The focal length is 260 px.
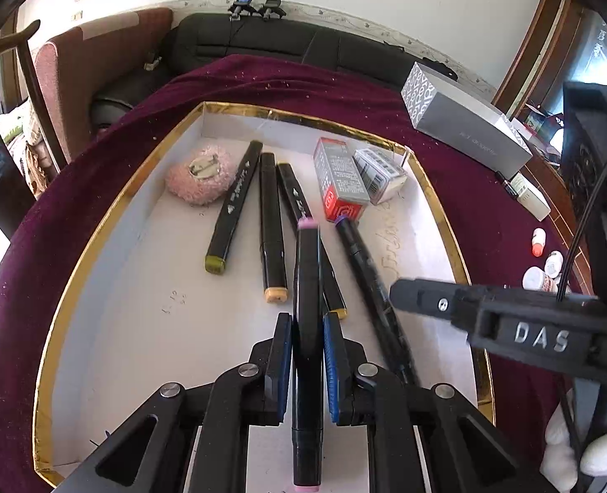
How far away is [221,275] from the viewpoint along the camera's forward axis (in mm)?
149

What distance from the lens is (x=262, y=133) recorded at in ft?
0.777

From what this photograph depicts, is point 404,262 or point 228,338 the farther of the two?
point 404,262

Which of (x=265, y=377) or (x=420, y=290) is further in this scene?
(x=420, y=290)

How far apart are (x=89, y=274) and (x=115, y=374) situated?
0.179 feet

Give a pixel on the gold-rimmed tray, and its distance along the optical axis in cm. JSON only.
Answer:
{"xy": [96, 242], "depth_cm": 10.1}

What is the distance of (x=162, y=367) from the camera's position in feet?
0.353

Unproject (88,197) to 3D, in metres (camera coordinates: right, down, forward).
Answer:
(-0.179, -0.043, 0.153)

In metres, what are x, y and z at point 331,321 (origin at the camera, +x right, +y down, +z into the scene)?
(0.012, 0.032, 0.106)

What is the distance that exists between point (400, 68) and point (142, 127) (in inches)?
57.92

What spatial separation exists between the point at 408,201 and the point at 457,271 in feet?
0.331

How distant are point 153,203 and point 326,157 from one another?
14.5 centimetres

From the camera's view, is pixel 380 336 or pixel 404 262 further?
pixel 404 262

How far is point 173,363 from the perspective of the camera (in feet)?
0.363

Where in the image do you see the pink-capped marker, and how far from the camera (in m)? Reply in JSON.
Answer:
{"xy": [307, 350], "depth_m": 0.103}

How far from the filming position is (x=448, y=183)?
31.3 cm

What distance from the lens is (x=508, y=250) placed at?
26.4 cm

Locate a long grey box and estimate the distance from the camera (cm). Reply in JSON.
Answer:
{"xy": [465, 126], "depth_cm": 37.0}

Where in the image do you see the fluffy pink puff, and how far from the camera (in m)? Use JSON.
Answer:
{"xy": [200, 178], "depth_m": 0.164}

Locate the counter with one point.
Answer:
(75, 192)

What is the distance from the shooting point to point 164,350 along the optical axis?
0.371 ft

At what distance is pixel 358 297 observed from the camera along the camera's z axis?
0.534 ft

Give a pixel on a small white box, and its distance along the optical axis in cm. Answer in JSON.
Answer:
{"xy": [381, 175], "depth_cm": 20.9}
